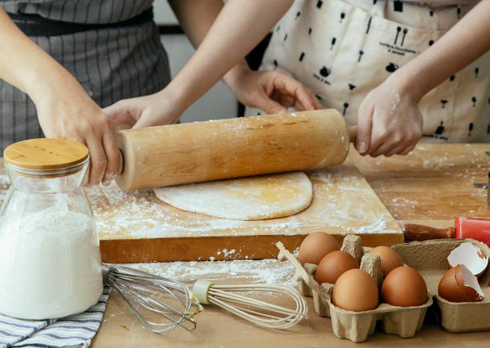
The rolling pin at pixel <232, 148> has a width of 7.5 cm.
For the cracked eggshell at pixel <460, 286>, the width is 4.5 cm.
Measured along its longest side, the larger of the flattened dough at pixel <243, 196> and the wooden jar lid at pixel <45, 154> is the flattened dough.
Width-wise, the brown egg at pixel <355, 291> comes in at 4.2 cm.
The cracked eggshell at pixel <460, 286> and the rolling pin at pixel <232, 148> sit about 39.8 cm from each other.
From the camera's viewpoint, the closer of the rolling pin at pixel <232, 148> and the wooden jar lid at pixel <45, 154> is the wooden jar lid.
